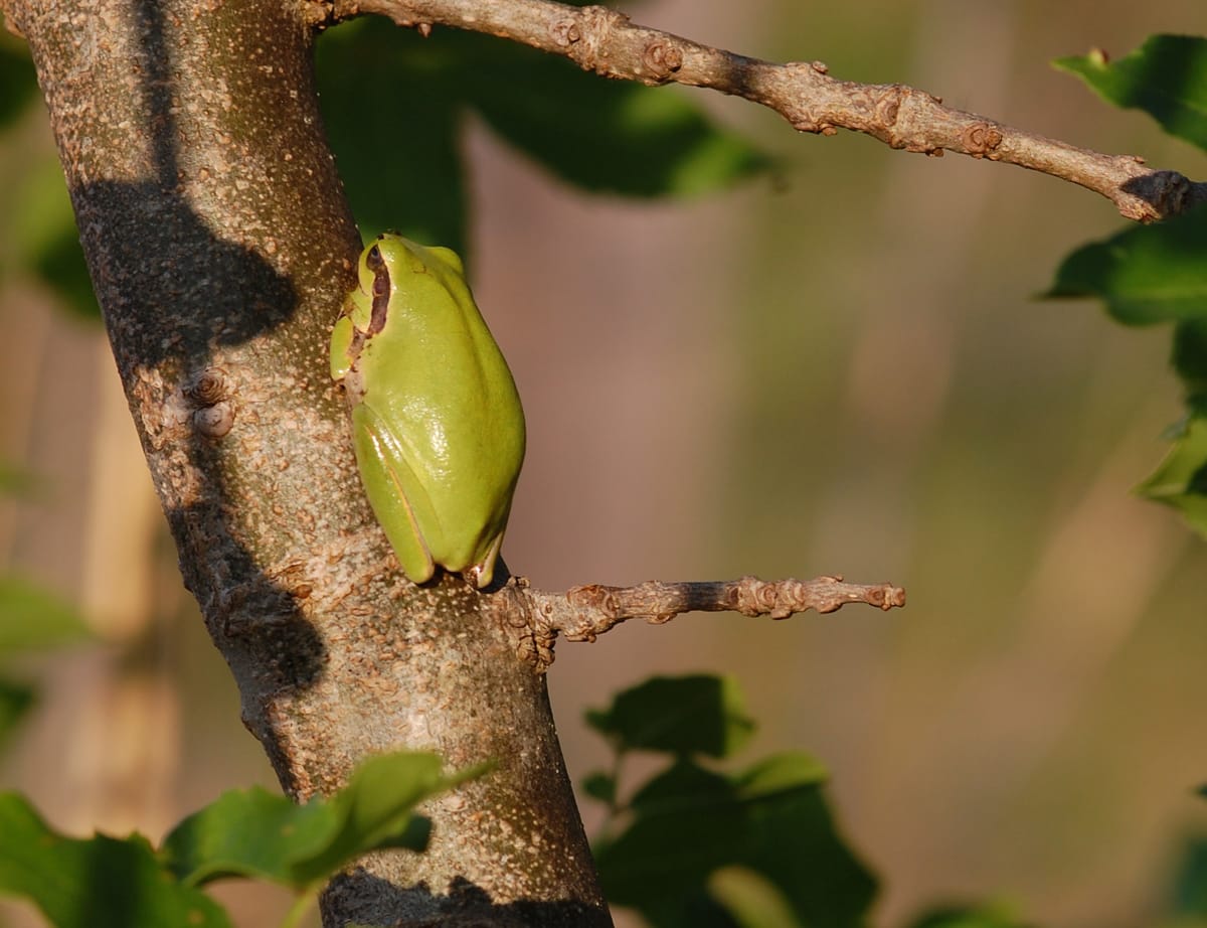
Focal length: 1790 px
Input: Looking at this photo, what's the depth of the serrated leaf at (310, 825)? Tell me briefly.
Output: The serrated leaf at (310, 825) sits about 19.6 centimeters away.
